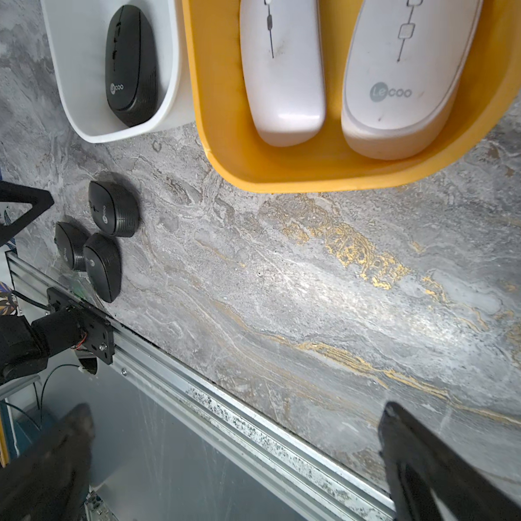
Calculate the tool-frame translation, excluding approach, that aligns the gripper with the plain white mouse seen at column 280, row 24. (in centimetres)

Right by 2.3 centimetres; up by 12.7 centimetres.

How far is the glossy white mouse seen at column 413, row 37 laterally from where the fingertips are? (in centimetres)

Right by 8.4 centimetres.

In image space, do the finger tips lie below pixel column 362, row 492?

No.

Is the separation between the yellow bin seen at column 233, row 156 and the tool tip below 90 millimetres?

No.

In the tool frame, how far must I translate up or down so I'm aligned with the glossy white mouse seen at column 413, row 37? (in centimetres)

Up by 11.4 centimetres.

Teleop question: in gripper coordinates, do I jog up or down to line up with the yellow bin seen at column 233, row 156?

Up.

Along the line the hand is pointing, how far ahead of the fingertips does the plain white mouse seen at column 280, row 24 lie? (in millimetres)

158 millimetres.

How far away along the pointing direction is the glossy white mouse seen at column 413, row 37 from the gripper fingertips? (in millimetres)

112 millimetres.

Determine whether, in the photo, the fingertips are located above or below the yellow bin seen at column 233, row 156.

Below.

